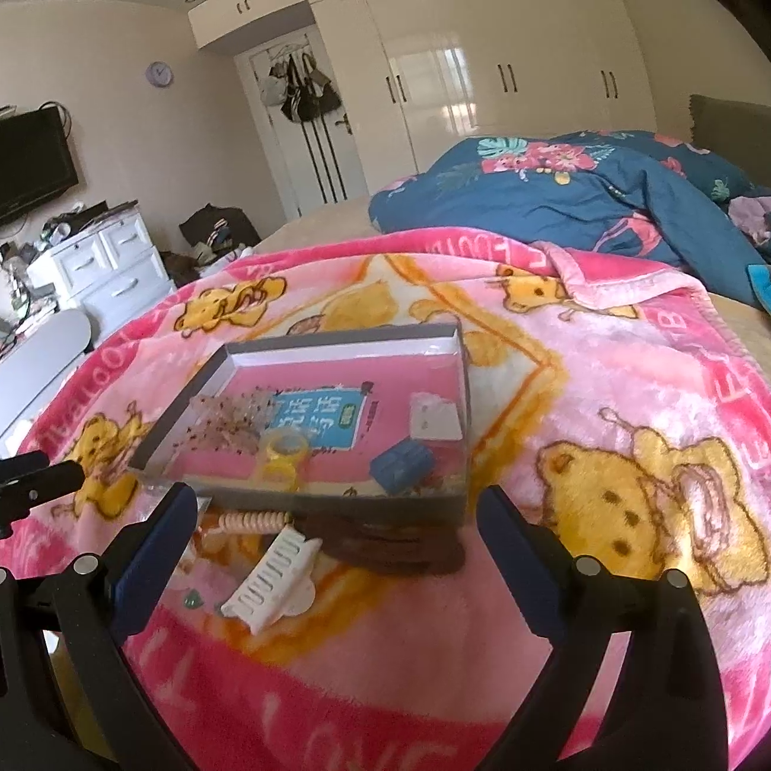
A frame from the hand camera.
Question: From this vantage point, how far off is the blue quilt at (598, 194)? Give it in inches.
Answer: Approx. 17.0 in

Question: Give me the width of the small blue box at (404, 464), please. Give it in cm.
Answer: Approx. 4.5 cm

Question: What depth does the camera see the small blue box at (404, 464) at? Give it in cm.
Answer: Approx. 25.8 cm

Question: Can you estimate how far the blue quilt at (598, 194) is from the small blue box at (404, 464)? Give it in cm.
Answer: Approx. 58.2 cm

